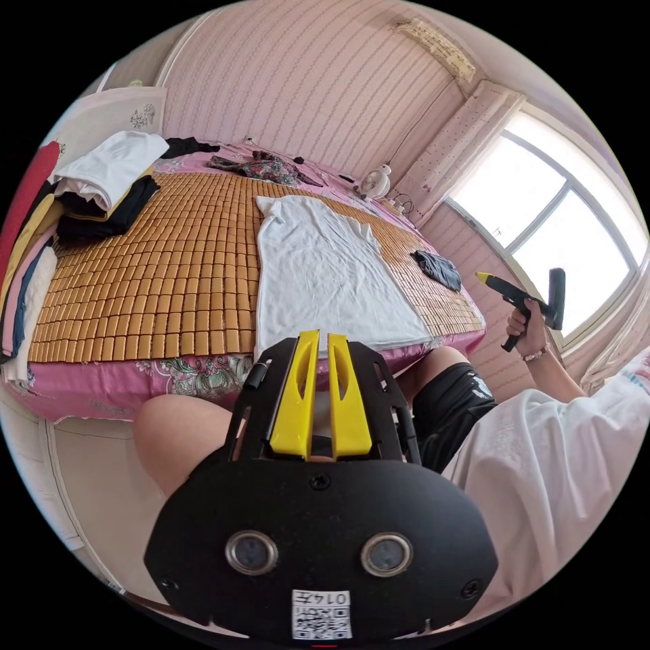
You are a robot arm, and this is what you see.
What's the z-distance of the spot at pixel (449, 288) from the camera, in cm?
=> 104.1
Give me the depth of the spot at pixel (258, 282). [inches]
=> 16.5
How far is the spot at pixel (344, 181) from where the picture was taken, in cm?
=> 150.7
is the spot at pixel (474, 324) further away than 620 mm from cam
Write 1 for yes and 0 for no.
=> 1
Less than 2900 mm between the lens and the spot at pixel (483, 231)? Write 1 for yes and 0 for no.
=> 1
